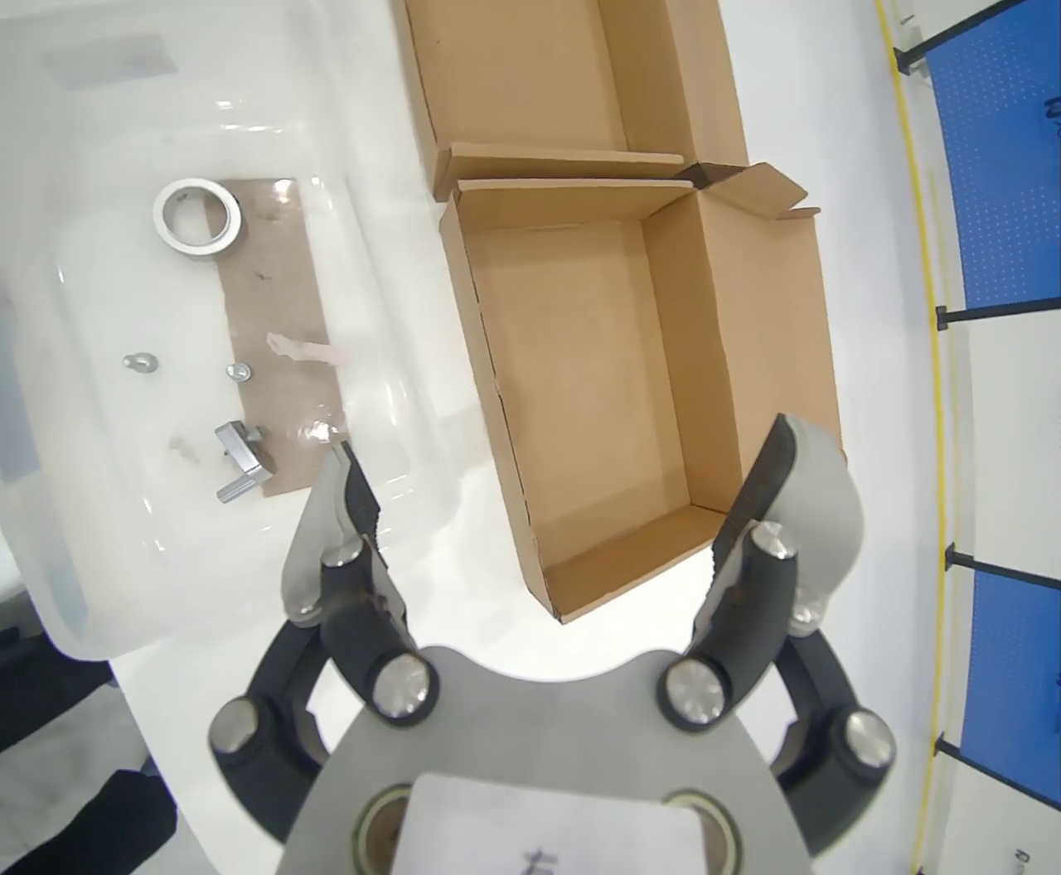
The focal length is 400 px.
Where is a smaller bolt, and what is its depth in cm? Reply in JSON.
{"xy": [237, 372], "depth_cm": 24.9}
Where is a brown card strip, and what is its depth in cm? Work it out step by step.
Pixel: (267, 272)
Edge pixels: (252, 180), (306, 486)
Apparent size = sqrt((306 - 252)**2 + (486 - 180)**2) = 311 px
Actual size ~ 21.3 cm
Distance = focal length * actual size / apparent size = 400 * 21.3 / 311 = 27.4 cm
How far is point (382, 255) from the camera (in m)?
0.294
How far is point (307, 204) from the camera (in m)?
0.271
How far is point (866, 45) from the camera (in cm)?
190.3
